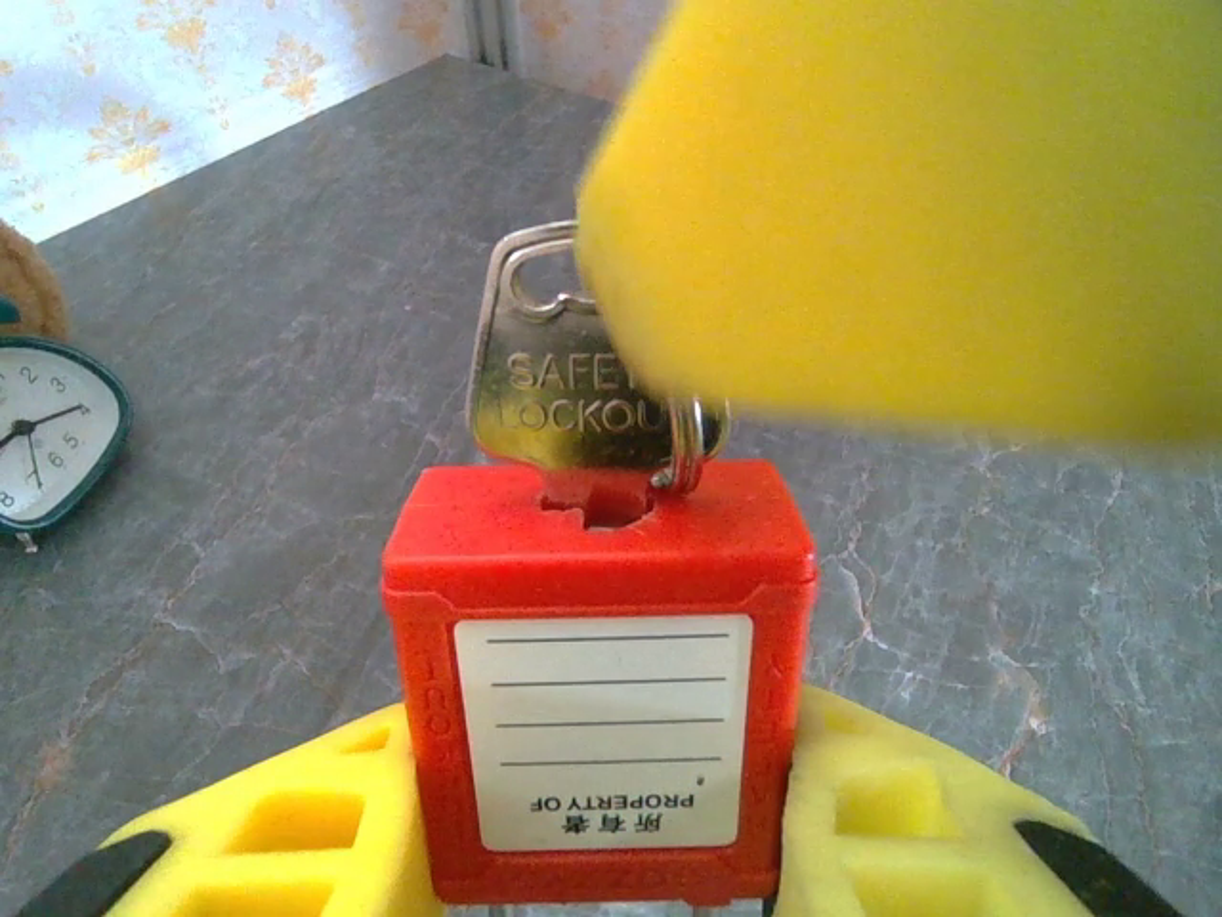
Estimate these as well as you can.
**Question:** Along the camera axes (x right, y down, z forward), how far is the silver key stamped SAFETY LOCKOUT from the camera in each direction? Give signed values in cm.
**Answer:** (-0.4, -0.6, 6.9)

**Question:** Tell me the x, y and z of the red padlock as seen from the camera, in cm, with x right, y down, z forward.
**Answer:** (0.0, 2.0, 6.8)

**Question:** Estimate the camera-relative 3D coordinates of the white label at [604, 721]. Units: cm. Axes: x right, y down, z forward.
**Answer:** (0.0, 2.4, 6.9)

